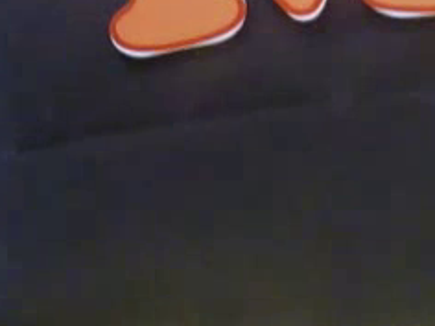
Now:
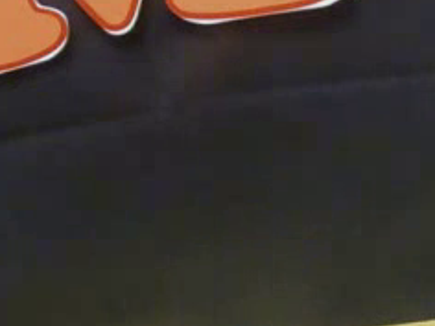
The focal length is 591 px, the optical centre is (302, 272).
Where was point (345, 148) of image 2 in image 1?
out of view
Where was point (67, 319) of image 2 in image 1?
[200, 312]
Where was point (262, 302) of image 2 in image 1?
[412, 300]
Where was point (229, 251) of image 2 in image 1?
[388, 247]
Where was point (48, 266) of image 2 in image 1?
[189, 257]
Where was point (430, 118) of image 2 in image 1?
out of view
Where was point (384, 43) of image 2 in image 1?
out of view
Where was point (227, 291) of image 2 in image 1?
[379, 288]
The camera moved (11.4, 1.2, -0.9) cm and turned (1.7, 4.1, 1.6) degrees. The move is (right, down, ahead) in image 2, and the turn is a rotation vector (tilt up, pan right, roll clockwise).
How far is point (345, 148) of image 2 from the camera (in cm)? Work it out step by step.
Match in image 1: out of view, so can't triangulate
Depth by eye ~ 51.2 cm
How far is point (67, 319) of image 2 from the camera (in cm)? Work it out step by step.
Match in image 1: (200, 312)
Lens distortion: too large to triangulate
Depth by eye ~ 63.9 cm
